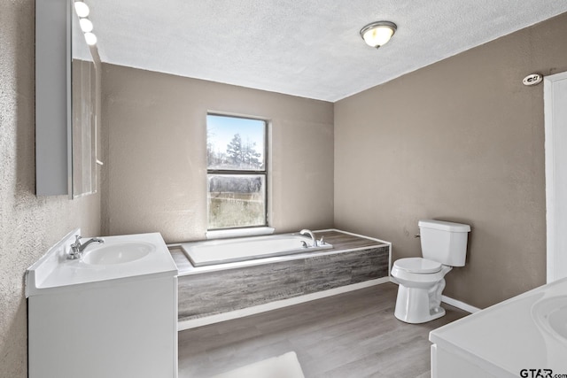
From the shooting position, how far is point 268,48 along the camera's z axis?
264 cm

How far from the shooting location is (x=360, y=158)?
13.0 feet

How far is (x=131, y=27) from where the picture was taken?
2297mm

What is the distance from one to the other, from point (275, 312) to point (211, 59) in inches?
101

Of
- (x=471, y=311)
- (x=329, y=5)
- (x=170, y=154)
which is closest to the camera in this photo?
(x=329, y=5)

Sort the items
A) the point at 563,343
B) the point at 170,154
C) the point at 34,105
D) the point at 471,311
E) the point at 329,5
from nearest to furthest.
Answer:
the point at 563,343 < the point at 34,105 < the point at 329,5 < the point at 471,311 < the point at 170,154

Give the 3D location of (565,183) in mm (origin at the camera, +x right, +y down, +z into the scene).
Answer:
(2023, -38, 2074)

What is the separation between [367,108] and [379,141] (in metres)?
0.49

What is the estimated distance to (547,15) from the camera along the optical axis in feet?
7.00

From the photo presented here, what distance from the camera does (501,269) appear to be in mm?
2471

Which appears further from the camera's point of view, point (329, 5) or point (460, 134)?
point (460, 134)

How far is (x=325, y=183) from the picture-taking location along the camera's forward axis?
172 inches

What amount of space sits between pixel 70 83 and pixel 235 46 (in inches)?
64.4

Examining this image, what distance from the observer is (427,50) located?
8.82 ft

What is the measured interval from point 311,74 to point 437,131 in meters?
1.49

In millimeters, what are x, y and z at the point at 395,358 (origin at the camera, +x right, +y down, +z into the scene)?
(793, 1203, 2047)

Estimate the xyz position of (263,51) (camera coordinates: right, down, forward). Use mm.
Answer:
(-187, -1288, 2713)

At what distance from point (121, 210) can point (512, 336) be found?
330 cm

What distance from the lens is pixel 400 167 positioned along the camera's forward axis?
133 inches

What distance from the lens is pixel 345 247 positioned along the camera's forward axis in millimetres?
3344

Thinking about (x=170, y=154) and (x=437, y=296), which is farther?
(x=170, y=154)

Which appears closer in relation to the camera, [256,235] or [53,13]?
[53,13]

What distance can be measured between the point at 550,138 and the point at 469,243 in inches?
41.9
